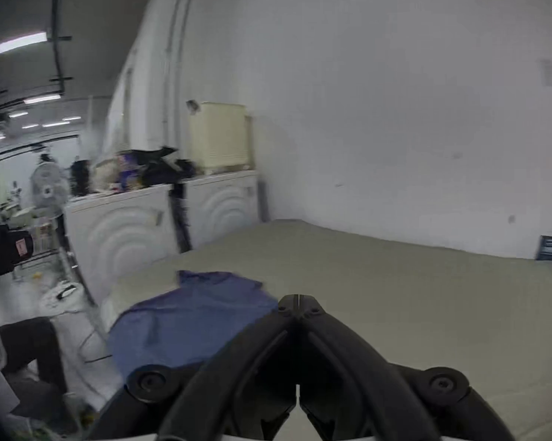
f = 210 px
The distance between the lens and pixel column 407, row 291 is 22.9 inches.
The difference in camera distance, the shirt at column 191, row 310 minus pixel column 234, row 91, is -40.1 inches.
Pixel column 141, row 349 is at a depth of 16.2 inches.
